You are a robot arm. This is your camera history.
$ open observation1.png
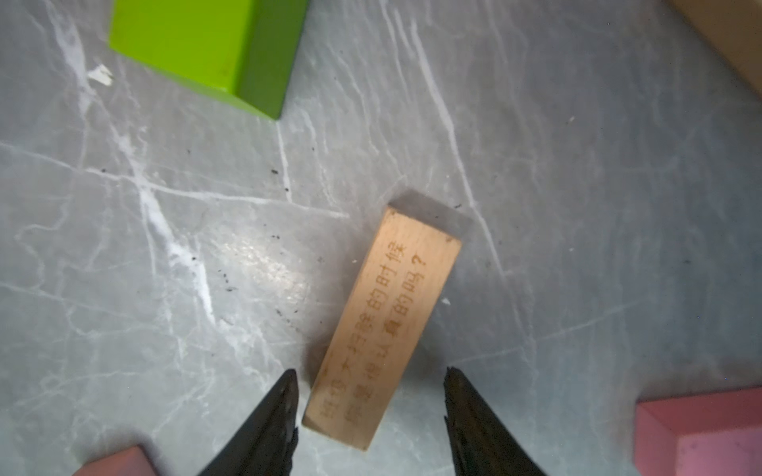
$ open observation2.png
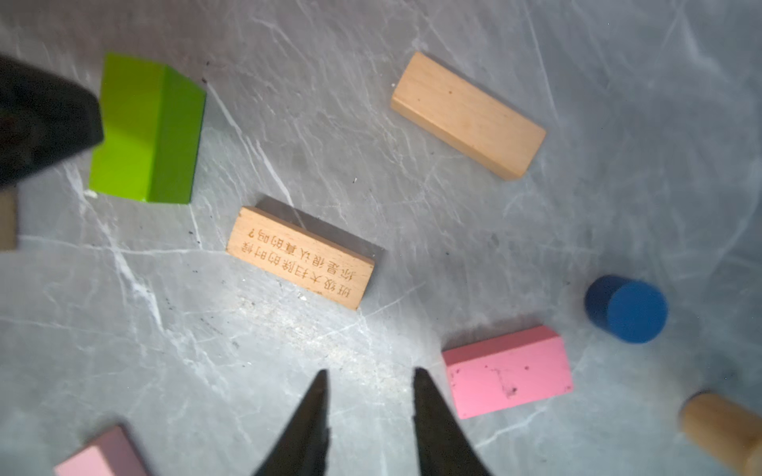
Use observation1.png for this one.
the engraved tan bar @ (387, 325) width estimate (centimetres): 2.6
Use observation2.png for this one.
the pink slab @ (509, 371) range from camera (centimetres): 13.7
